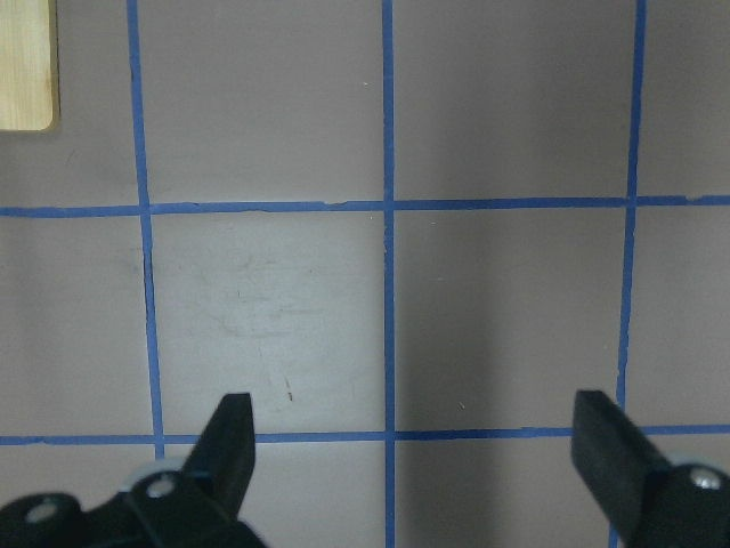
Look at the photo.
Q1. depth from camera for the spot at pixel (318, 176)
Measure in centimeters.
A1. 51.7 centimeters.

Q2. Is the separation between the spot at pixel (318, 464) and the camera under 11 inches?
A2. Nope.

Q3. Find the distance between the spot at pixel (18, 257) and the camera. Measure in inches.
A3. 20.4 inches.

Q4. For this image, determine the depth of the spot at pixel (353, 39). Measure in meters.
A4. 0.508 meters.

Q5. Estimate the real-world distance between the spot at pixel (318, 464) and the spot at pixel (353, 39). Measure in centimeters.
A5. 42.1 centimeters.

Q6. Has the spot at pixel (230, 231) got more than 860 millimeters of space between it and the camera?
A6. Nope.

